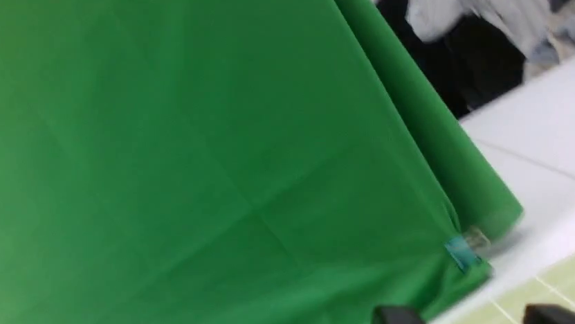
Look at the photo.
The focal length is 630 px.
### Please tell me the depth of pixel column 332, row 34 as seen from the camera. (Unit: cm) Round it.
65 cm

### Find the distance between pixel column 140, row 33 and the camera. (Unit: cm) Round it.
64 cm

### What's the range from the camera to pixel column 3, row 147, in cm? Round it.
65 cm

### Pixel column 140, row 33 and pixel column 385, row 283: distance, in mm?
373 mm

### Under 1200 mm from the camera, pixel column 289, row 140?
yes

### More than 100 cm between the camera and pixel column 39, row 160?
no

